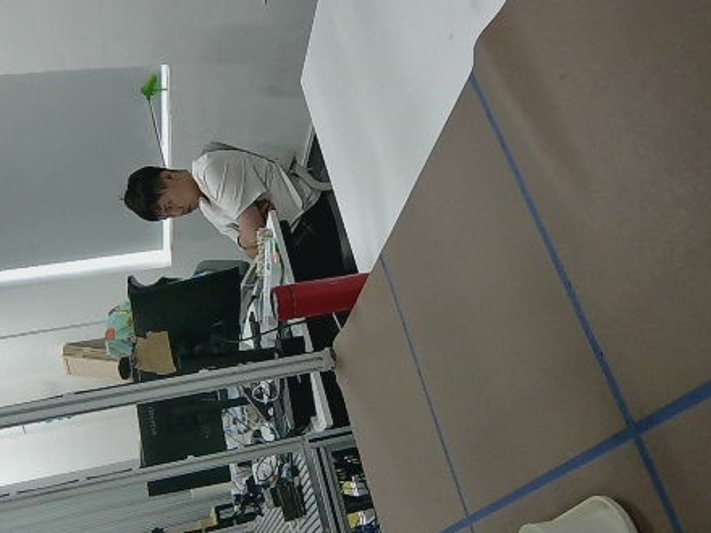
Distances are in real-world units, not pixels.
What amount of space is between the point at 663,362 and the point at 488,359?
287mm

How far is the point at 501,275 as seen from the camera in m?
0.806

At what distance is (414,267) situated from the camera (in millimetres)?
1027

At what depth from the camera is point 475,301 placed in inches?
34.31

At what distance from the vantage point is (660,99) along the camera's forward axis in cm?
55.1

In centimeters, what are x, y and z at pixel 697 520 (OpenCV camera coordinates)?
(26.0, 19.4, 58.4)

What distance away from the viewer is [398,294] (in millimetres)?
1101

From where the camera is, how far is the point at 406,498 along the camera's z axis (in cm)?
119.9

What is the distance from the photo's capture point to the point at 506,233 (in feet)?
2.576

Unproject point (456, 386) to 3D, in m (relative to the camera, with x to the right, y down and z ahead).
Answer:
(0.128, 0.153, 0.960)

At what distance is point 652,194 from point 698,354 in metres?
0.122

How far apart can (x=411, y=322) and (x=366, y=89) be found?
518mm

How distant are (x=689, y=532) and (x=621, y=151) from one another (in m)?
0.301

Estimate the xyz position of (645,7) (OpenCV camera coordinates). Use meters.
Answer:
(0.212, -0.190, 0.550)

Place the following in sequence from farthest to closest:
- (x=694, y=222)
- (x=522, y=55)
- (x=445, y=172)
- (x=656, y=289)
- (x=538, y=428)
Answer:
(x=445, y=172) > (x=538, y=428) > (x=522, y=55) > (x=656, y=289) > (x=694, y=222)

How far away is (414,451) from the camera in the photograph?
1130 mm

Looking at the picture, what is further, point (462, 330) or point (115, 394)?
point (115, 394)

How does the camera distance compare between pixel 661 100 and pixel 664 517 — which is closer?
pixel 661 100

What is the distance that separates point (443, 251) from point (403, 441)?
37.5 centimetres

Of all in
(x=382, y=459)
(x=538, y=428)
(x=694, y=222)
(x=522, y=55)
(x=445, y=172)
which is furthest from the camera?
(x=382, y=459)

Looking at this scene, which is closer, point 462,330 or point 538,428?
point 538,428

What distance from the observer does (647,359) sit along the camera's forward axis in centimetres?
60.9

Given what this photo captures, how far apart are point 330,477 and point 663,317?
1491 millimetres
